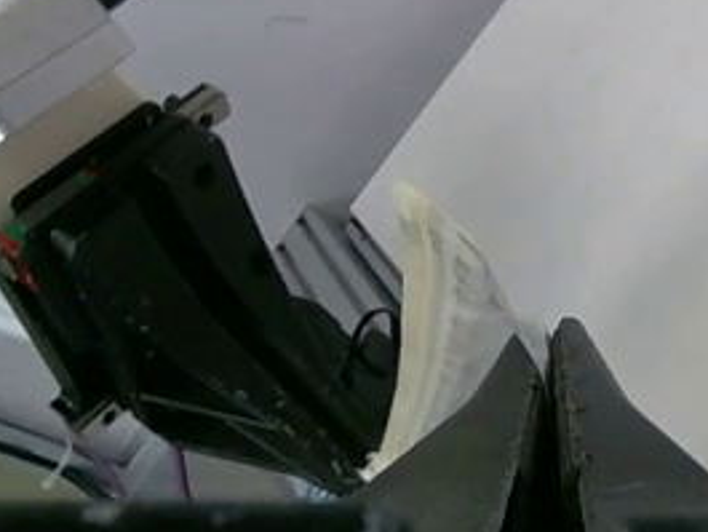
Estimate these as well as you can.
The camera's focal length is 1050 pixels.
Okay, how far behind the surface at (637, 506) does the surface at (166, 49) sit? I need it in centimetres. No need to be exact. Write numbers in words. Answer: Seventy-eight centimetres.
Can you measure the surface at (637, 506) to the surface at (166, 49)? I need it in centimetres. No need to be exact. Write numbers in words. Answer: Eighty-two centimetres.
Tell me how far it is between the surface at (89, 25) and the surface at (351, 239). I need it in centimetres. No need to be exact. Write numbers in words. Answer: Fifty-nine centimetres.
The surface at (316, 450) is how far from the camera? I need it in centimetres. No need to be exact. Write numbers in words. Answer: Thirty-five centimetres.
Camera-to-surface at (487, 509) range? I need it in centimetres. No need to be exact. Write numbers in words. Answer: Eight centimetres.
Find the distance between the surface at (351, 239) and the camera. I need it in centimetres. No need to be exact. Write numbers in words. Answer: Eighty-seven centimetres.
